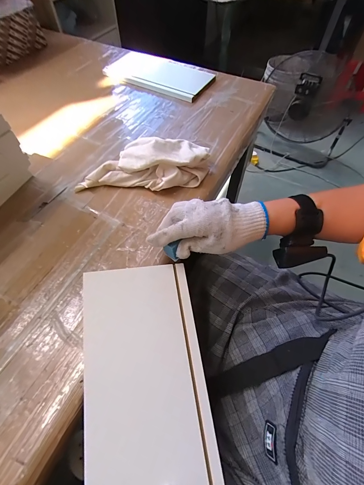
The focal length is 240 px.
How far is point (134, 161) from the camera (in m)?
0.42
